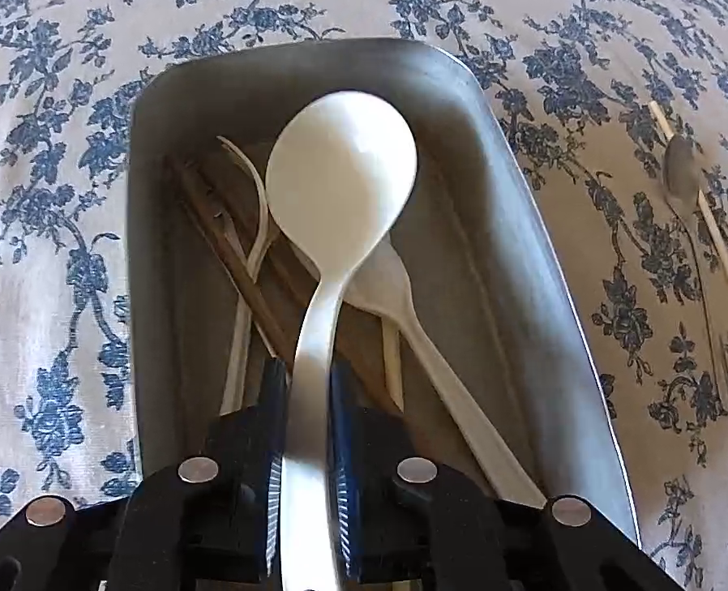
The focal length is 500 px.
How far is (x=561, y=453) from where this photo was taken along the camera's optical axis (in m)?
0.15

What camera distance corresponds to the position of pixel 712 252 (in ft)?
0.72

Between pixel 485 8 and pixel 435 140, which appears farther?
pixel 485 8

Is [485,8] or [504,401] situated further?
[485,8]

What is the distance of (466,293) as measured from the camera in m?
0.19

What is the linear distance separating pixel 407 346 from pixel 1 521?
0.17 meters

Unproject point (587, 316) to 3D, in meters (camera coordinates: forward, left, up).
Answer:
(0.197, -0.095, -0.010)

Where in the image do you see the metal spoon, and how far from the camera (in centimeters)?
[679,177], 22.6 centimeters

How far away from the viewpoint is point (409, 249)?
0.644 feet

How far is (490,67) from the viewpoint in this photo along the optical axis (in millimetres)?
248

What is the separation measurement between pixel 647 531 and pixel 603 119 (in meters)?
0.21

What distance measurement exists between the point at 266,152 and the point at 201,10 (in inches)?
4.91

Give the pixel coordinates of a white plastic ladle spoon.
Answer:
[340,172]

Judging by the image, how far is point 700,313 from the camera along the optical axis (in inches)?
8.04

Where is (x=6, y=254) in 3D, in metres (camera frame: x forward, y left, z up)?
(0.176, 0.155, 0.015)

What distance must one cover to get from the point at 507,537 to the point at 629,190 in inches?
8.27

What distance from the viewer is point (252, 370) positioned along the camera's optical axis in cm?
17.1

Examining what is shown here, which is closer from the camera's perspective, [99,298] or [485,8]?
[99,298]

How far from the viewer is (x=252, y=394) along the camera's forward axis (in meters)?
0.17

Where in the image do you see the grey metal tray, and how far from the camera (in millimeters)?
(547, 267), 144 millimeters
